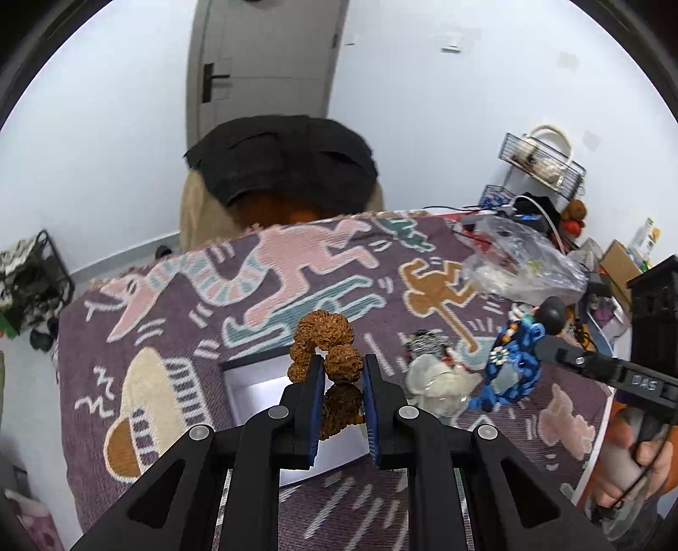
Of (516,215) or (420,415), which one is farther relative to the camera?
(516,215)

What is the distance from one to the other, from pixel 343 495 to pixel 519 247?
1.724 ft

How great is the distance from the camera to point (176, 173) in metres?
1.175

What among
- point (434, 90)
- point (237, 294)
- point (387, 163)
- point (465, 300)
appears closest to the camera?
point (237, 294)

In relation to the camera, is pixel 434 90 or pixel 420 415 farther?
pixel 434 90

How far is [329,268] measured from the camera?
0.401 m

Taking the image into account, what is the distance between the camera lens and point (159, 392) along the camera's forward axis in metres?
0.217

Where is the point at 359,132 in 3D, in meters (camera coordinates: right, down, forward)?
(0.106, -0.916, 1.263)

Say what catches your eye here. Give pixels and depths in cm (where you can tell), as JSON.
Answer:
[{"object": "blue bracelet", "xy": [515, 360]}, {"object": "open grey box", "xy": [254, 381], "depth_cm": 24.5}, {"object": "crumpled plastic bag", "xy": [521, 262], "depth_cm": 41.1}, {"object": "purple patterned cloth", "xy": [169, 305], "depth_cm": 29.8}]

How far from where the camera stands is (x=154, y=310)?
28.8cm

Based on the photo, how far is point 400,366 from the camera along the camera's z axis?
11.73 inches

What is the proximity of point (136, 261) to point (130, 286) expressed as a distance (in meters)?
1.489

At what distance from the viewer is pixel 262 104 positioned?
1172 millimetres

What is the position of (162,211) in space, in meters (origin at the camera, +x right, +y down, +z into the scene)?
(-1.100, -0.513, 1.268)

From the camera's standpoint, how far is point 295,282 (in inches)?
14.44

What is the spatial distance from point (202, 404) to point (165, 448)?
66mm

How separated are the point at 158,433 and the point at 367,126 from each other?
1495 millimetres

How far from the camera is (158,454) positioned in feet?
0.562
